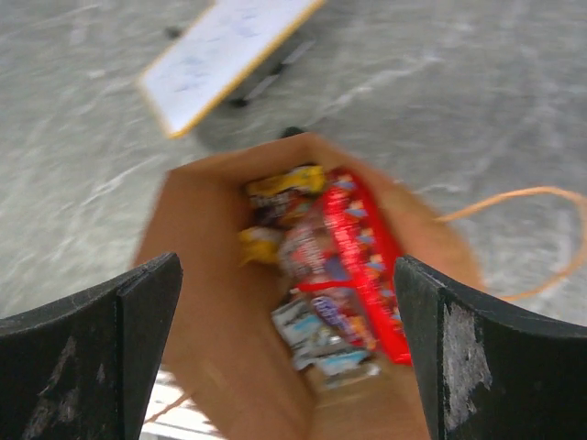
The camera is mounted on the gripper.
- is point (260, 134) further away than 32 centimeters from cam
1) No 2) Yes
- 2
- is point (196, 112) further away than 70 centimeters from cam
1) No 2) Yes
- 1
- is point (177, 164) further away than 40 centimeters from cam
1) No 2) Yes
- 2
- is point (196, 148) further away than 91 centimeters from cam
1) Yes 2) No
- 2
